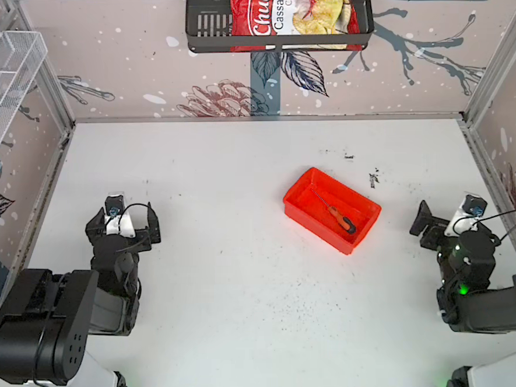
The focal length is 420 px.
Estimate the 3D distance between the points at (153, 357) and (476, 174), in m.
0.904
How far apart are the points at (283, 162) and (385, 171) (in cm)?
26.8
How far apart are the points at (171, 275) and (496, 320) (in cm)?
61.0
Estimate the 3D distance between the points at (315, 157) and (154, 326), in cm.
57.2
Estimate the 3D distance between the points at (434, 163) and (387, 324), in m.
0.457
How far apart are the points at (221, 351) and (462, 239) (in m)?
0.492
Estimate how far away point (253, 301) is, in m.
0.902
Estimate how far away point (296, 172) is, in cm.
109.6
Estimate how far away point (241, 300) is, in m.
0.900
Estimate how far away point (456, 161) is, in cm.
113.8
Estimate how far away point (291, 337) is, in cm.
84.9
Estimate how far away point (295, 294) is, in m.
0.902
